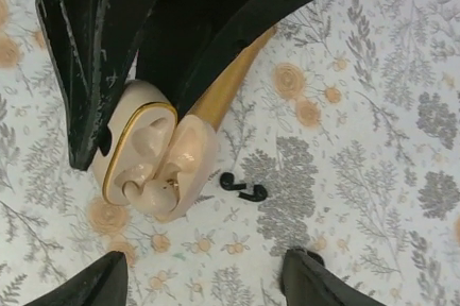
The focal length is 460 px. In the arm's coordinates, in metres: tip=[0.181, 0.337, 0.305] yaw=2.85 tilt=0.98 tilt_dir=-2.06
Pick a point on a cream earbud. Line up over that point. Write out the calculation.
Cream earbud: at (151, 197)
Where the gripper would land: (124, 247)
Offset right in the picture ≈ -0.009 m (measured parallel to the ground, though from here the point appears right of the landing spot)
Offset up in the picture ≈ 0.027 m
Picture right, in the arm's axes = (cos(yaw), sin(yaw)) = (cos(2.85), sin(2.85)) = (-0.958, 0.287)
Picture up, in the arm's axes = (-sin(yaw), cos(yaw)) = (-0.287, -0.958)
Move = offset right * picture right + offset up * picture up = -0.009 * (-0.958, 0.287) + 0.027 * (-0.287, -0.958) = (0.001, -0.028) m
New position = tip + move = (0.181, 0.337) + (0.001, -0.028) = (0.182, 0.309) m
Length of the move = sqrt(0.001^2 + (-0.028)^2) = 0.028 m
Lined up before moving (within 0.02 m)? 0.028 >= 0.02, so no
